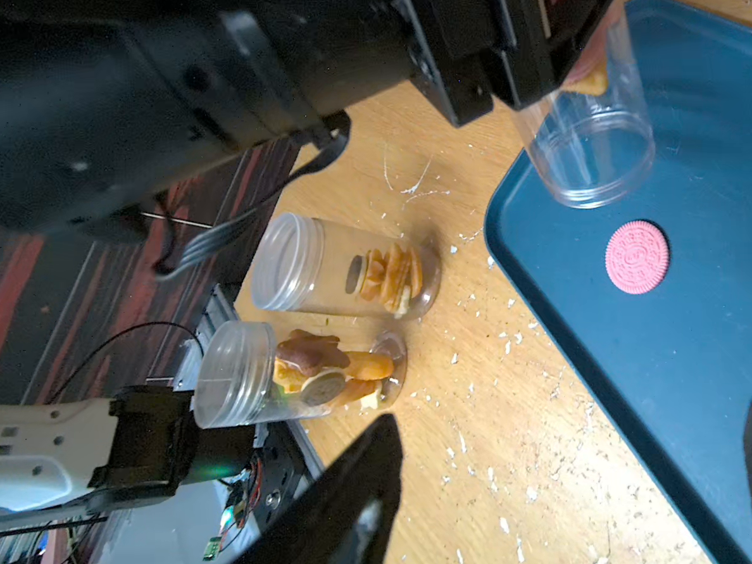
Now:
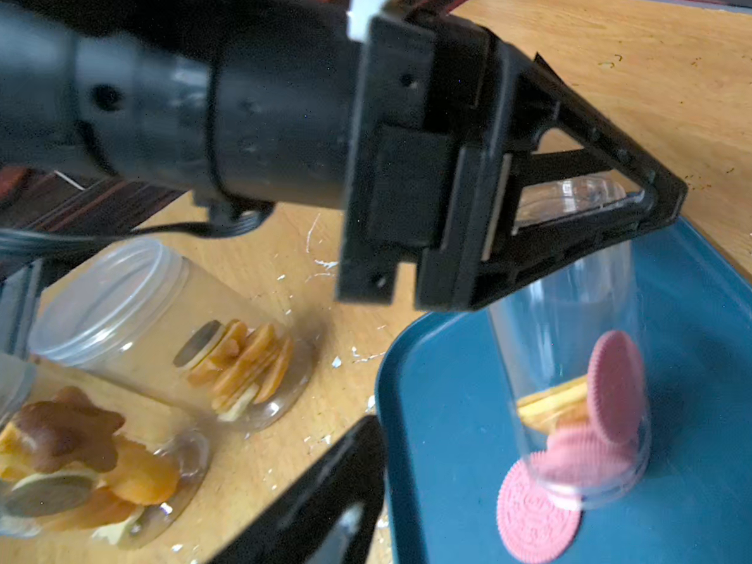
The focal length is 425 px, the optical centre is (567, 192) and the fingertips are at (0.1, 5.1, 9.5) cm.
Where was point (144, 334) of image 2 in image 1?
[317, 275]
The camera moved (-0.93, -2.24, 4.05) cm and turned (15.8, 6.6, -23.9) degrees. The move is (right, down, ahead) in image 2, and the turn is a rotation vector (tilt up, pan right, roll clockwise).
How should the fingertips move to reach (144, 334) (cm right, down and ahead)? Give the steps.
Same point in image 1: (317, 275)
Lens distortion: small
With the camera's turn undone = (317, 275) rotated by (-15.8, -6.6, 23.9) degrees = (187, 274)
Shift in y = 274 - 334 = -60 px
Pixels from centre = 274 - 192 = 82 px
Depth = (focal length * move down - pixels from centre * move ahead) / shift = (425 * (-2.24) - 82 * 4.05) / (-60) = (-952 - 332.1) / (-60) = -1284.1 / (-60) = 21.4 cm
Right of the camera ~ -21.4 cm
Down from the camera ~ 6.7 cm
Offset = (right, down, depth) - fingertips = (-21.4, 6.7, 21.4) - (0.1, 5.1, 9.5) = (-21.5, 1.6, 11.9) cm
Between the fingers? no
